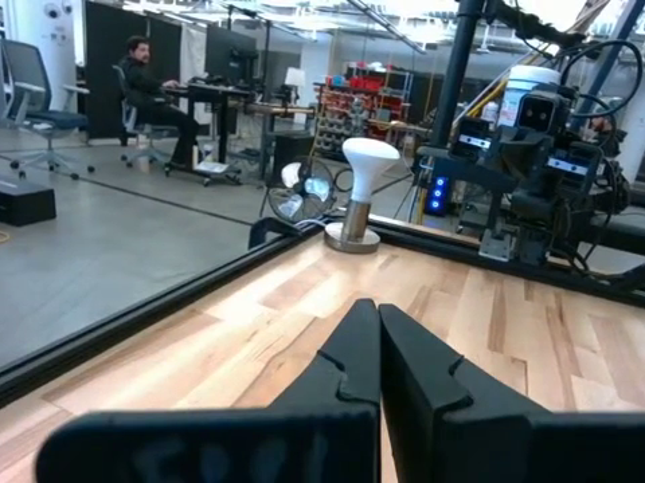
i need the depth for the surface at (38,193)
Use millimeters. Spell it out.
Two thousand three hundred sixteen millimetres.

Which of the surface at (200,393) and the surface at (329,374) is at the front, depth-wise?
The surface at (329,374).

what's the real distance the surface at (131,146) to the surface at (419,432)
Use millimeters. Spell it out.
Four thousand forty-eight millimetres.

Could you work out the distance between the surface at (329,374) and the surface at (200,393) in millimeters? Spell it out.
Two hundred fifty-two millimetres.

How far away from the viewer does the surface at (419,432) sit in millimeters? Spell it out.
Sixty-eight millimetres.

Estimate the camera's range to the surface at (131,146). Use millimeters. Spell it out.
Three thousand six hundred ninety-two millimetres.

Compare the depth of the surface at (642,294) and the surface at (34,251); which is closer to the camera?
The surface at (642,294).

Quick check: how far is the surface at (38,193) from the surface at (642,294) in millimeters? Spell it out.
Two thousand six hundred seventeen millimetres.

